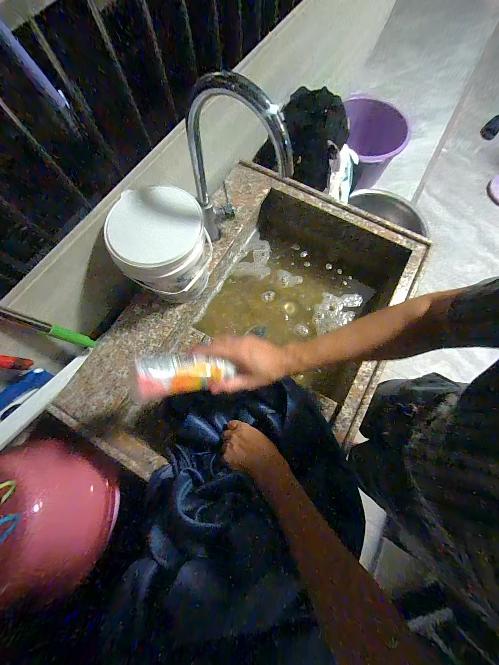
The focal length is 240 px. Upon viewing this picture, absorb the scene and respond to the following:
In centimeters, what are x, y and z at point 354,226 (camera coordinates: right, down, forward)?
(29.2, -29.4, 65.8)

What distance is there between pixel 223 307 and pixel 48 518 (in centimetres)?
62.5

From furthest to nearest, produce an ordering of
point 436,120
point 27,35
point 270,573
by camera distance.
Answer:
1. point 436,120
2. point 27,35
3. point 270,573

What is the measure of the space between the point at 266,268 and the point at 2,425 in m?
0.721

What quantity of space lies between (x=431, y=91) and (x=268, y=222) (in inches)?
64.84

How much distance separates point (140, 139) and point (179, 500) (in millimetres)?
833

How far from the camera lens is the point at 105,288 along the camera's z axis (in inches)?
21.80

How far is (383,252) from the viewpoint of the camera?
671mm

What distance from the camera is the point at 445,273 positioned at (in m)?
1.605

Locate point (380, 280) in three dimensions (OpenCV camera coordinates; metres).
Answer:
(0.389, -0.154, 0.702)

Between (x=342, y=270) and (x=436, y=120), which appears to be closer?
(x=342, y=270)

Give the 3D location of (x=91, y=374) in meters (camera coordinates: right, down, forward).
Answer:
(-0.361, 0.095, 0.539)

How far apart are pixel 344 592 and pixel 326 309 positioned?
1.931 feet

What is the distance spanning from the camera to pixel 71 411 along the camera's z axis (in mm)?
513

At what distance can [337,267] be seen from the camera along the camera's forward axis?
2.408 feet

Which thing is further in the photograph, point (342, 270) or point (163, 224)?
point (342, 270)

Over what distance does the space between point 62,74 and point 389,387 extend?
0.843m

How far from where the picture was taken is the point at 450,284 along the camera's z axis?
1587 millimetres

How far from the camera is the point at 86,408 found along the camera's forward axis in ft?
1.688

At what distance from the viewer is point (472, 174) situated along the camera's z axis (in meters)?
1.812

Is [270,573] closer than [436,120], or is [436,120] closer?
[270,573]

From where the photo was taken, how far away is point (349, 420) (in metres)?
0.505

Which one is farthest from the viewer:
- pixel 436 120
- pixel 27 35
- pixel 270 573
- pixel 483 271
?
pixel 483 271
